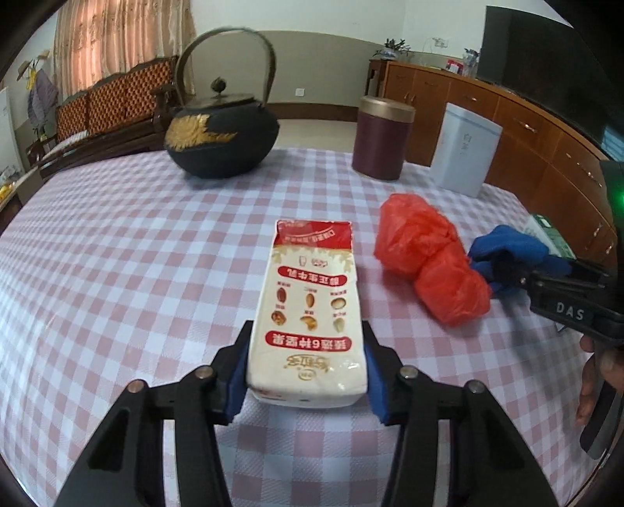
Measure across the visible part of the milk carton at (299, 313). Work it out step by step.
Real size ≈ 4.9 cm
Edges: (256, 312), (360, 316)
Apparent size = sqrt((360 - 256)^2 + (316 - 312)^2) = 104 px
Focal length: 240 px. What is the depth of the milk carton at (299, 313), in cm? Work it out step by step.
Depth = focal length * real size / apparent size = 240 * 4.9 / 104 = 11.3 cm
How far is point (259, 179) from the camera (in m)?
0.266
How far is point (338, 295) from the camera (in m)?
0.119
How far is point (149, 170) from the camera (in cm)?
28.9
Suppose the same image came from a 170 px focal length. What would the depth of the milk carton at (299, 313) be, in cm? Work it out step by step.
Depth = focal length * real size / apparent size = 170 * 4.9 / 104 = 8.0 cm
